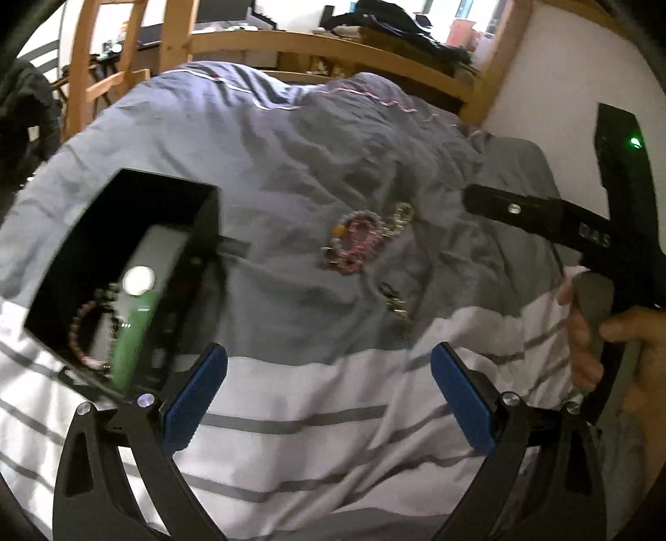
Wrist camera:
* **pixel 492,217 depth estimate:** 12.5 cm
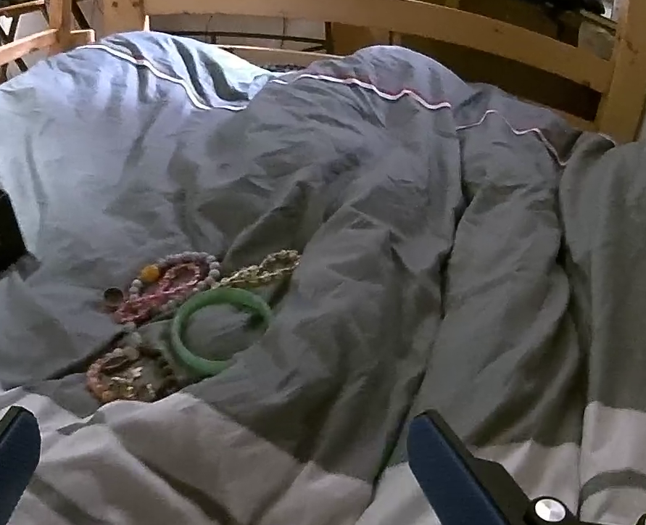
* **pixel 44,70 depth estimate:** 52.4 cm
